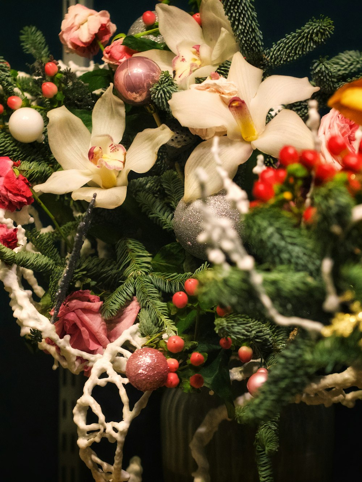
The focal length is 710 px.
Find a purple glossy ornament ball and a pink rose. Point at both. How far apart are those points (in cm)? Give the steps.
Purple glossy ornament ball: at (136, 80), depth ≈ 80.3 cm
Pink rose: at (92, 322), depth ≈ 80.7 cm
Offset across the image ≈ 28.0 cm
Depth offset = 80.7 - 80.3 = 0.4 cm
Distance = √(offset across the image² + depth offset²) = √(28.0² + 0.4²) = 28.0 cm
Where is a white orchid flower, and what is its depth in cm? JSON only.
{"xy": [239, 120], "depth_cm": 76.5}
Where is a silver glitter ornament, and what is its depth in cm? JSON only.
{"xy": [196, 219], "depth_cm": 76.8}
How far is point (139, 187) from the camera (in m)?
0.870
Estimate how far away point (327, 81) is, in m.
0.787
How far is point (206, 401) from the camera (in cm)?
85.4
